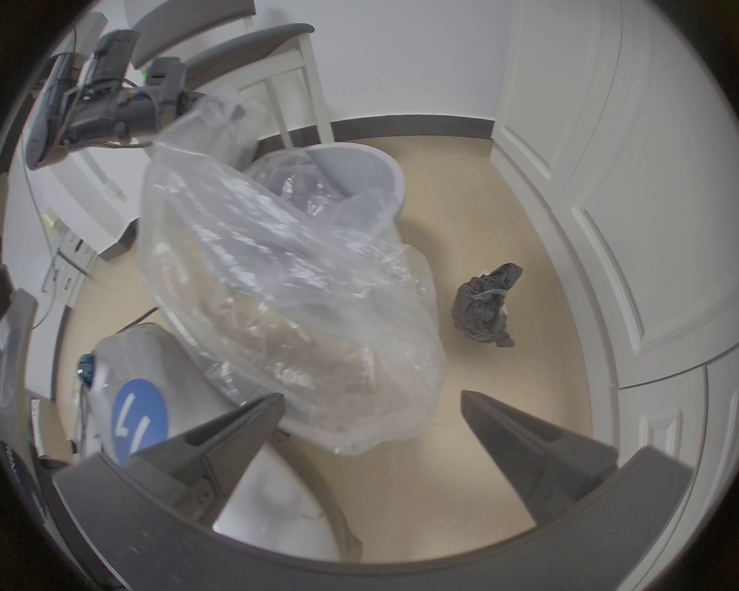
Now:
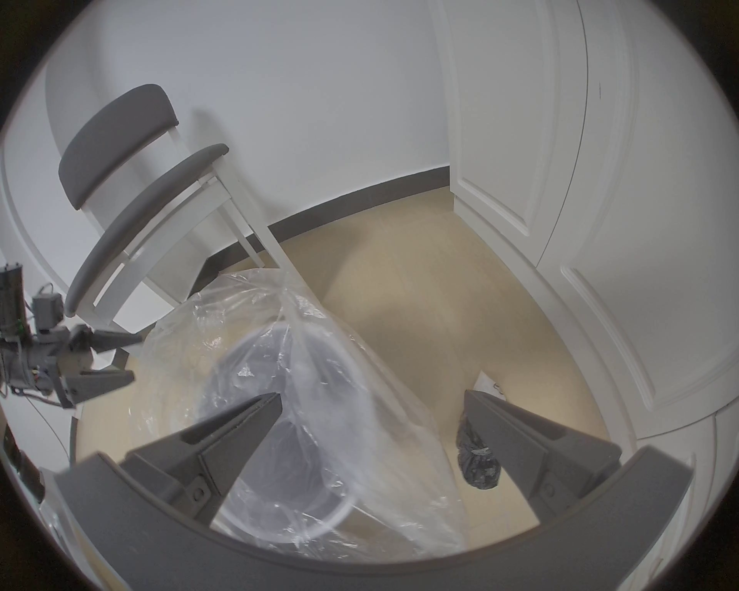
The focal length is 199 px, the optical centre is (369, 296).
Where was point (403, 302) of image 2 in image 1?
[424, 207]
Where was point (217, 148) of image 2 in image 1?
[304, 26]
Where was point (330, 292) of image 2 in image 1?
hidden
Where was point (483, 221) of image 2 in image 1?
[514, 167]
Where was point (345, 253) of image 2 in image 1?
hidden
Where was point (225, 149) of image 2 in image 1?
[311, 29]
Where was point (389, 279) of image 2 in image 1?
[416, 189]
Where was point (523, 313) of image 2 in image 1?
[530, 248]
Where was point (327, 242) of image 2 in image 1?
hidden
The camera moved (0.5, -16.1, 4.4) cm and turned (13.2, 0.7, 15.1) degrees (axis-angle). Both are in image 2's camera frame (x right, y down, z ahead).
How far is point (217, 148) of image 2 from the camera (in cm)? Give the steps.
In image 1: (304, 26)
Lens distortion: too large to triangulate
Depth by eye ≈ 21.3 cm
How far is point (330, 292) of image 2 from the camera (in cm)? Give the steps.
In image 1: hidden, so can't triangulate
Depth by eye ≈ 56.9 cm
